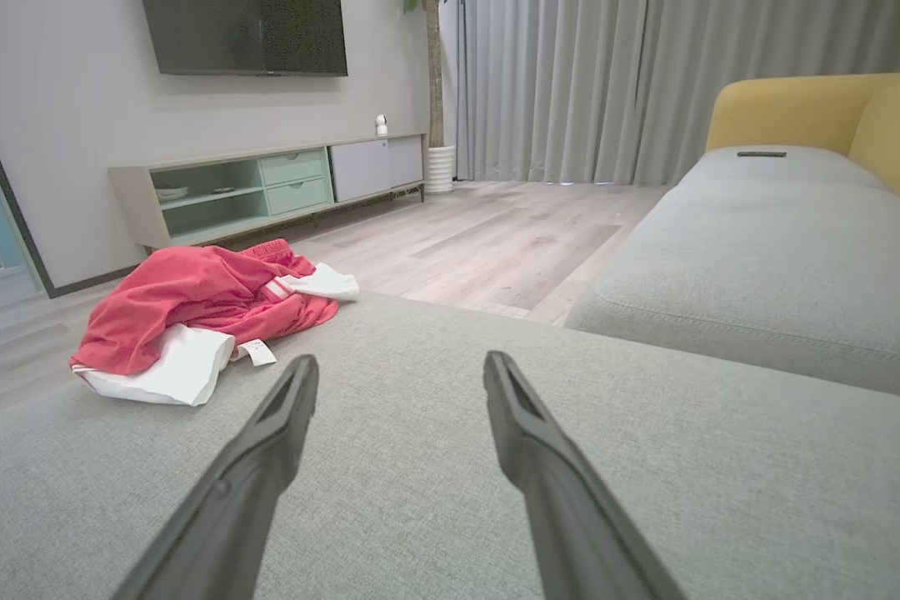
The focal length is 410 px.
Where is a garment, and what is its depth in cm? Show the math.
Position in the image: (193, 303)
Opposite edges: (86, 327), (314, 269)
Size in the image = sqrt((314 - 86)^2 + (327 - 269)^2) = 235 px
Real size: about 24.6 cm
Distance from the camera = focal length * real size / size in the image = 410 * 24.6 / 235 = 42.9 cm
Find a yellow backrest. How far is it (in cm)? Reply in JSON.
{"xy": [810, 108], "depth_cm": 187.3}
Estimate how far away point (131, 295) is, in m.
0.366
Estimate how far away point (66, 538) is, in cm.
24.7
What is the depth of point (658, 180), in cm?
316.2
